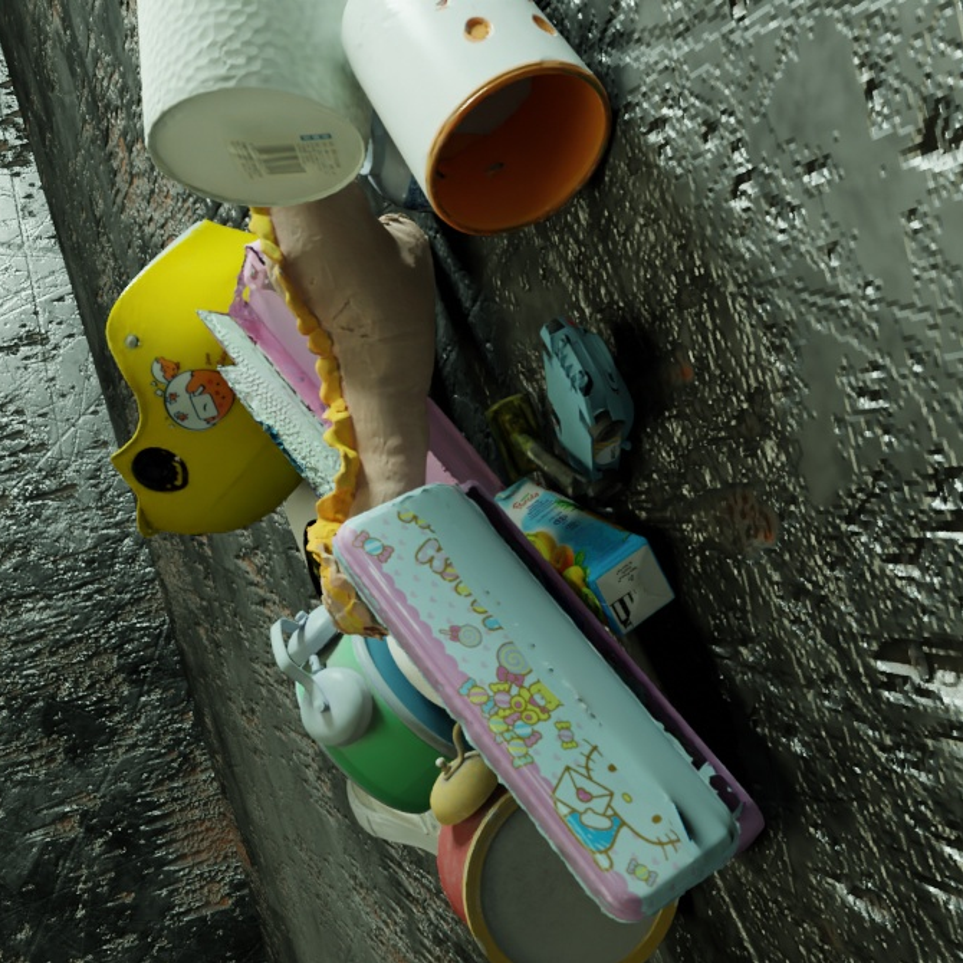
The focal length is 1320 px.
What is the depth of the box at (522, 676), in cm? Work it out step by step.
Endpoints: (388, 500), (695, 885)
Real size ≈ 22.2 cm
Size in the image = √((695 - 388)² + (885 - 500)²) = 492 px
Depth = focal length × real size / size in the image = 1320 × 22.2 / 492 = 59.6 cm
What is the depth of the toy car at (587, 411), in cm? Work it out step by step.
Endpoints: (570, 322), (610, 484)
Real size ≈ 7.6 cm
Size in the image = √((610 - 570)² + (484 - 322)²) = 167 px
Depth = focal length × real size / size in the image = 1320 × 7.6 / 167 = 60.1 cm
